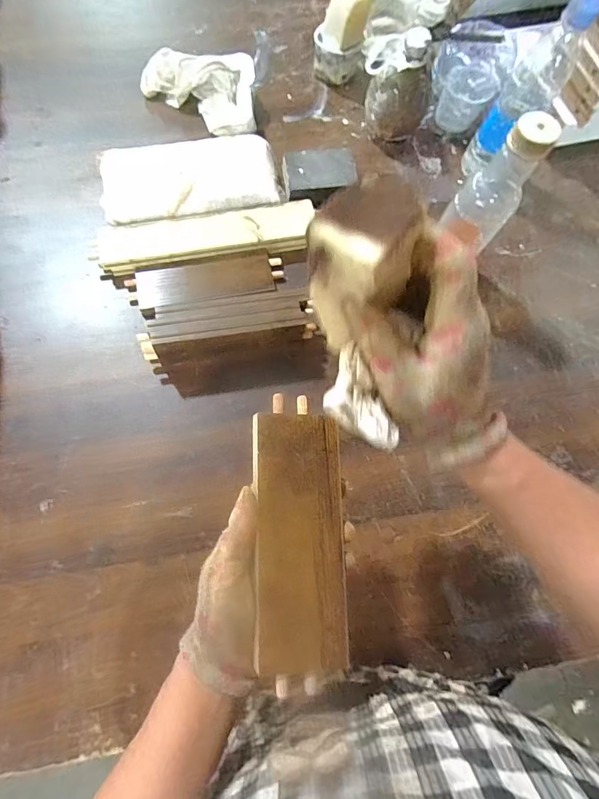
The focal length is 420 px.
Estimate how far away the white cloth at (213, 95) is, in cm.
63.3
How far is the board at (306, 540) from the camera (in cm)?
30.3
